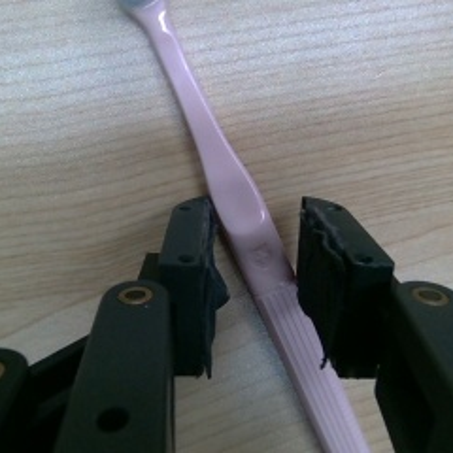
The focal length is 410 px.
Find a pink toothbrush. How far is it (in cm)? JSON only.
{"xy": [236, 193], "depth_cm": 9.0}
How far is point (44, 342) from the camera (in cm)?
10.8
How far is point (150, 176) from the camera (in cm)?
10.3
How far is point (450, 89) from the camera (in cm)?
10.8
